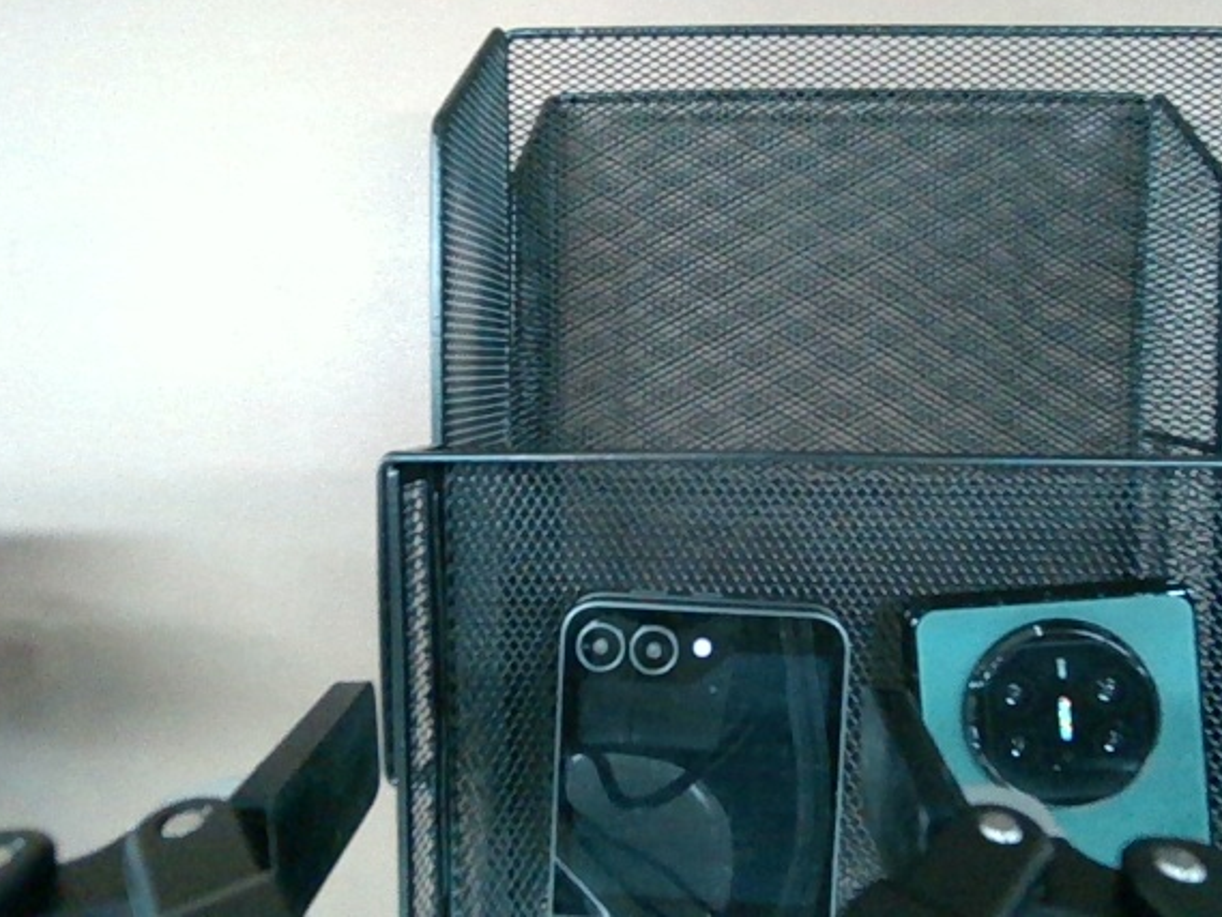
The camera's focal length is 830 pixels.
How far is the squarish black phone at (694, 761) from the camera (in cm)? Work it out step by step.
Physical size ≈ 7.1 cm
Opposite edges: (557, 756), (839, 767)
Apparent size = sqrt((839 - 557)^2 + (767 - 756)^2) = 282 px
Depth = focal length * physical size / apparent size = 830 * 7.1 / 282 = 20.9 cm
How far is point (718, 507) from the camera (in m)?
0.26
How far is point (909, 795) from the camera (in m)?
0.12
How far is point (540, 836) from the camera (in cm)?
24.6
